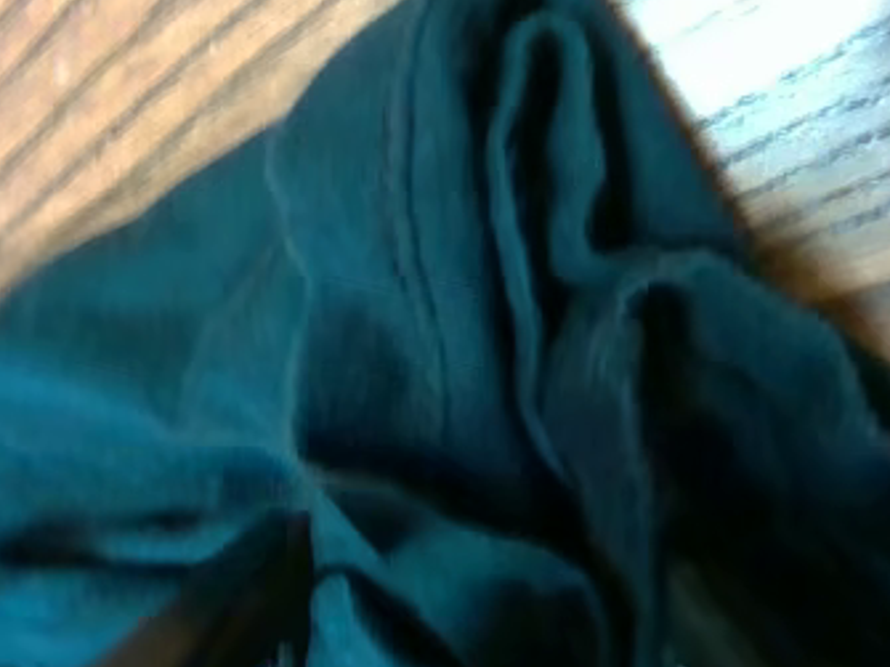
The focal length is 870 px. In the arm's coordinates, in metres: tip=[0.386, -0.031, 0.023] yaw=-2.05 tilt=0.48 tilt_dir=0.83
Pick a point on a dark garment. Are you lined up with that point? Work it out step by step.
Dark garment: at (434, 336)
Where the gripper would land: (480, 543)
Gap right in the picture ~ -0.007 m
Gap up in the picture ~ 0.022 m
Picture right, in the arm's axes = (cos(yaw), sin(yaw)) = (cos(-2.05), sin(-2.05)) = (-0.461, -0.887)
Picture up, in the arm's axes = (-sin(yaw), cos(yaw)) = (0.887, -0.461)
Move = gap right * picture right + gap up * picture up = -0.007 * (-0.461, -0.887) + 0.022 * (0.887, -0.461) = (0.023, -0.004) m
New position = tip + move = (0.386, -0.031) + (0.023, -0.004) = (0.409, -0.035) m
Distance to move = sqrt(0.023**2 + (-0.004)**2) = 0.023 m
Lined up (within 0.02 m)? 0.023 >= 0.02, so no
